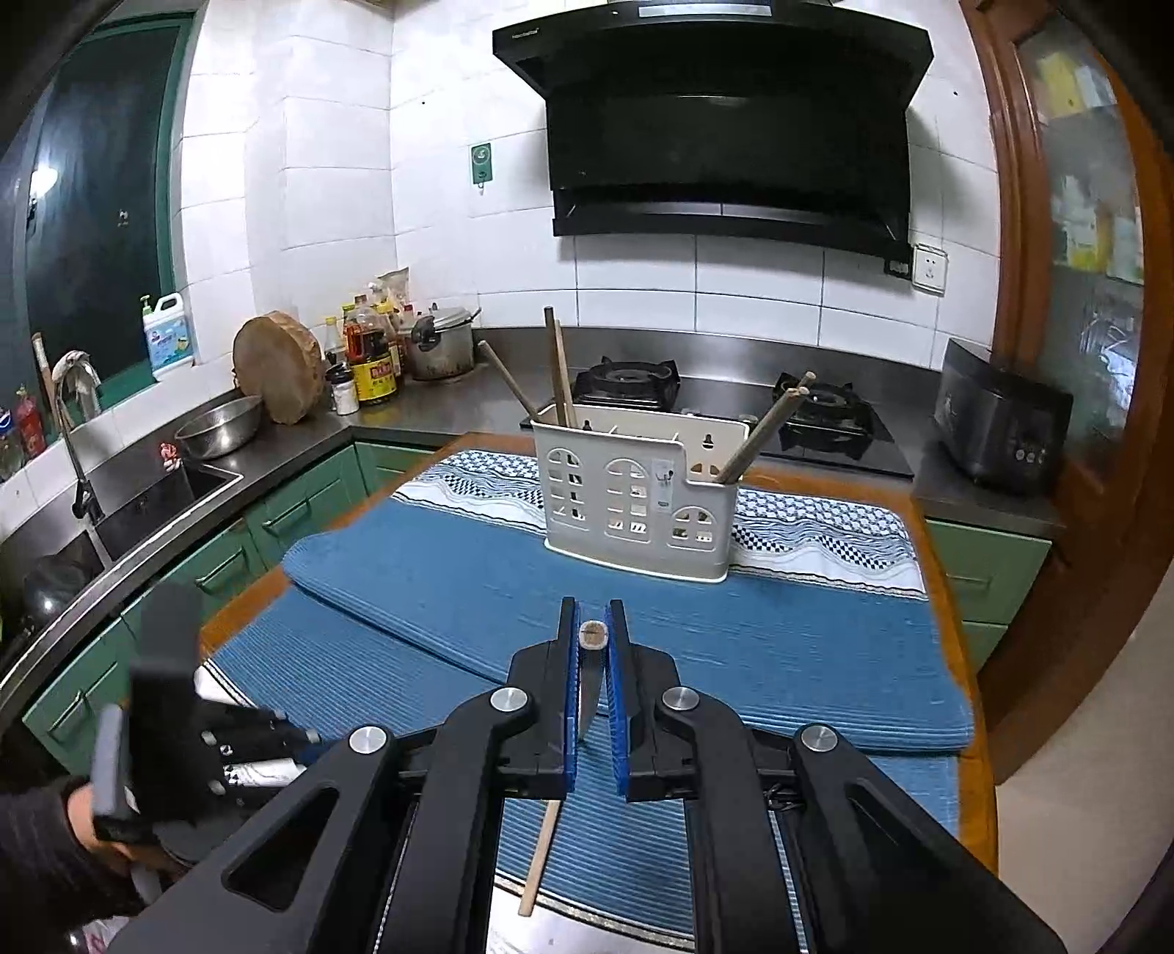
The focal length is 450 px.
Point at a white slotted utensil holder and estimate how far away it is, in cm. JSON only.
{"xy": [629, 492], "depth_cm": 40.1}
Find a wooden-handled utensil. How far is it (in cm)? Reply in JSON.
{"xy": [789, 402], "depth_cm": 27.4}
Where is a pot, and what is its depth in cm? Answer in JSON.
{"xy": [442, 336], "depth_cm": 113.9}
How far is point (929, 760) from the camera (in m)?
0.22
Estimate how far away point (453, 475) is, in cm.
64.3
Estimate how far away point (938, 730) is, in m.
0.22
